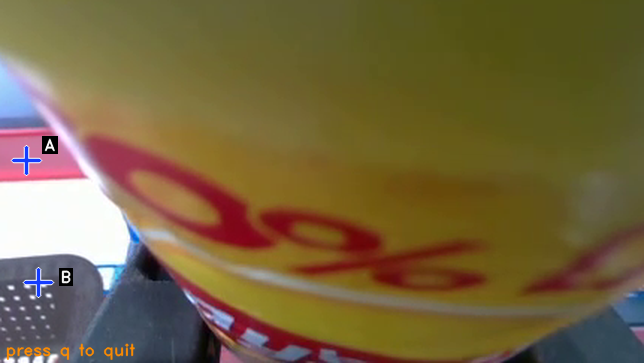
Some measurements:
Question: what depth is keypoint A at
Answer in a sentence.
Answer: It's roughly 0.335 m from the lens.

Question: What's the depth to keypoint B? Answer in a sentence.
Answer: That's 0.306 m.

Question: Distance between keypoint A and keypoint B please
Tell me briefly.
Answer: Best guess: 0.089 m.

